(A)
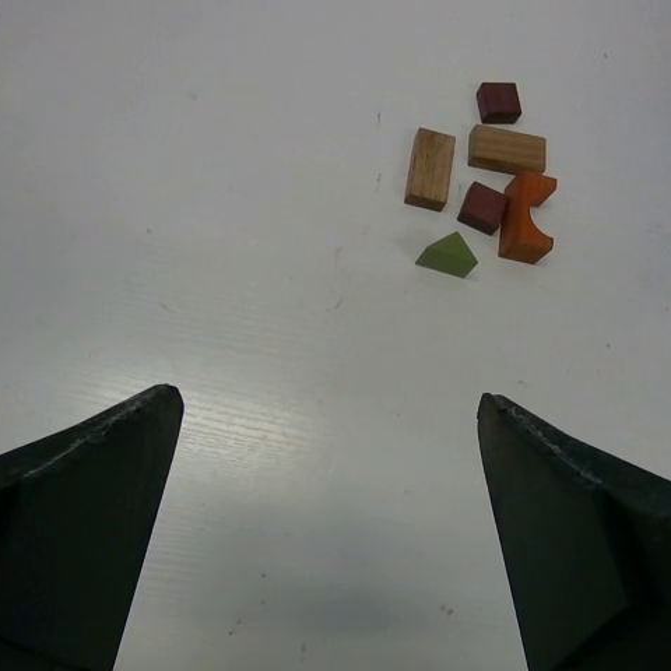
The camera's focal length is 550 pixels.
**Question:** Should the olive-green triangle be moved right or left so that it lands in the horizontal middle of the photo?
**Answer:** Left.

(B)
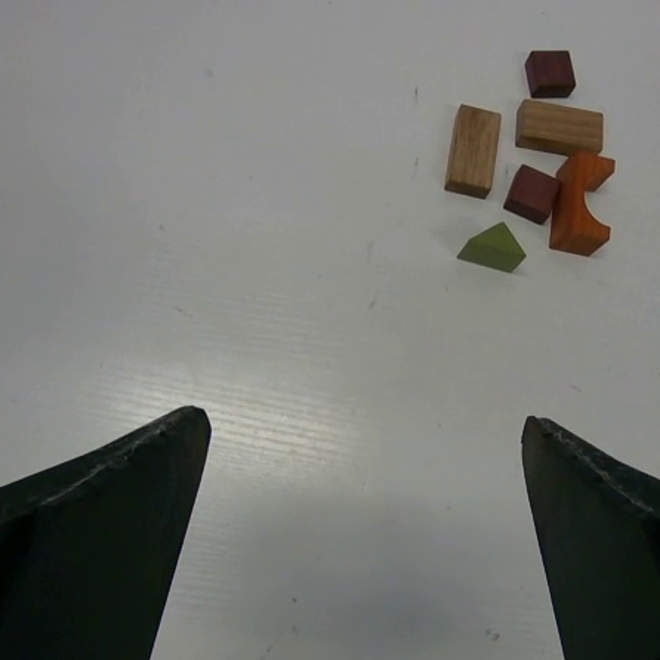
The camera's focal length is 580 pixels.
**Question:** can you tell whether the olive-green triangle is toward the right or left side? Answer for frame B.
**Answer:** Right.

